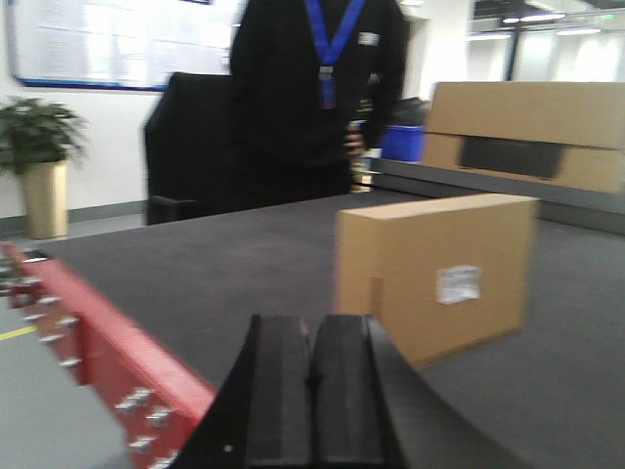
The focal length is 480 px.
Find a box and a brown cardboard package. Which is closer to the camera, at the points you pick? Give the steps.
Box: at (437, 268), depth ~ 45.5 cm
Brown cardboard package: at (578, 117), depth ~ 106.3 cm
Depths: 45.5 < 106.3
Closer: box
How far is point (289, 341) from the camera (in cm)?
10.7
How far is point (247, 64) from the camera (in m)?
1.349
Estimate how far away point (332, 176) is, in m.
1.487
